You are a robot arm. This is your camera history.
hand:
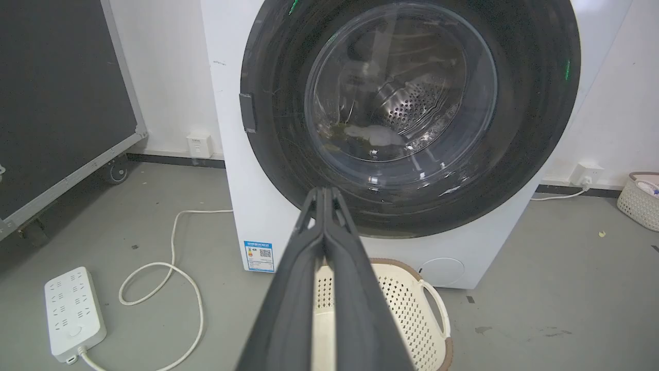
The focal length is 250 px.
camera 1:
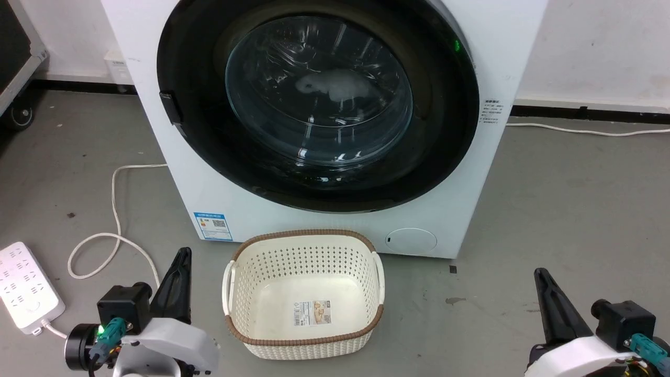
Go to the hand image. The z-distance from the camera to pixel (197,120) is 1054 mm.
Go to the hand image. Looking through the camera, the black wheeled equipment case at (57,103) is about 696 mm away.
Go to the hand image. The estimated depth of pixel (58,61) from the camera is 682 mm.
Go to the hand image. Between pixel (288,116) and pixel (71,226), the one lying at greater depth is pixel (71,226).
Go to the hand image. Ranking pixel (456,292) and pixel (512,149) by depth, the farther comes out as pixel (456,292).
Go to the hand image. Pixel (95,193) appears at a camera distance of 977 mm.
